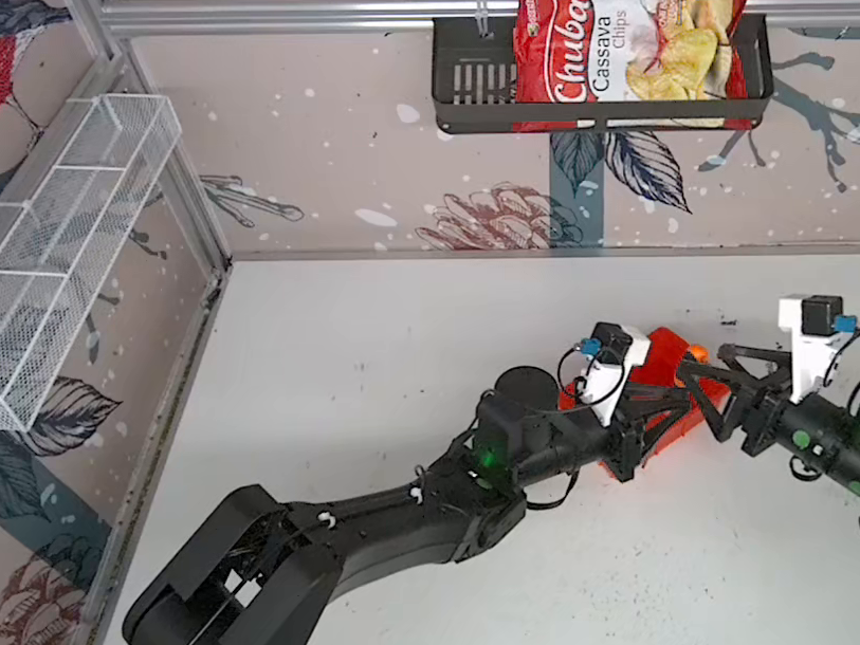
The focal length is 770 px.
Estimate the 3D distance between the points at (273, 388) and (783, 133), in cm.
81.6
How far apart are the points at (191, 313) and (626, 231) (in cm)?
70.8
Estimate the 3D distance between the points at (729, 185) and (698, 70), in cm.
33.1
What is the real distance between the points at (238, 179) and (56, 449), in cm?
46.9
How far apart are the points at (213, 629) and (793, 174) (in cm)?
102.3
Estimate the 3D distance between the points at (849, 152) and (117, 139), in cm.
99.8
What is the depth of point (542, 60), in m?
0.90
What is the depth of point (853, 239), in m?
1.27
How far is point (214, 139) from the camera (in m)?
1.11
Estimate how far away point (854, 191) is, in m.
1.21
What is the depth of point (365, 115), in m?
1.09
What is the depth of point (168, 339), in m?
1.15
